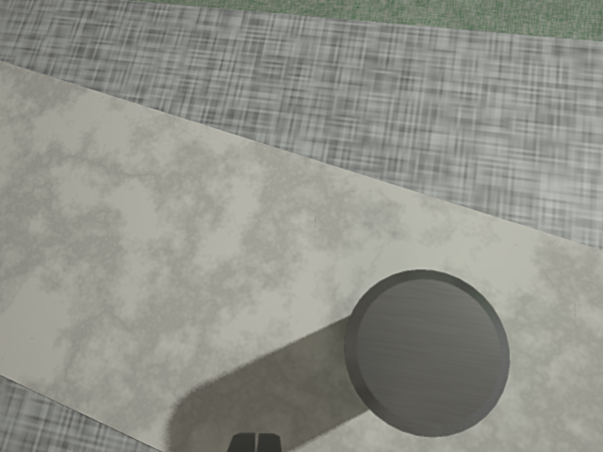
Operator: For a straight-on approach to the can, what lateral and vertical repositioning does the gripper need first? Give it in centimetres. Leave out the unit. Positive means right and down.
Robot: (+5.2, -1.4)
Operator: Should the end effector go left or right so it's aligned with point (x=215, y=143)?
Robot: left
Operator: Project the fingertip-to-point (x=170, y=23) vector onto the approach axis: how long is it? Give it in centimetres. Leave out the unit.
Robot: 27.7
Operator: Estimate how far point (x=170, y=23) sits to the left or right of the gripper tips. Give it in centimetres. Leave out the unit. Positive means right.
Robot: -9.2
Operator: Is point (x=171, y=154) located at the right of the gripper, in this picture?
Robot: No
Operator: Is the can still farther away than 5 cm along the line the tool tip is pointing?
Robot: No
Operator: Please estimate how far point (x=171, y=154) lies ahead of the gripper tips along its pointing axis. Give it in centimetres. Leave out the unit.
Robot: 21.7
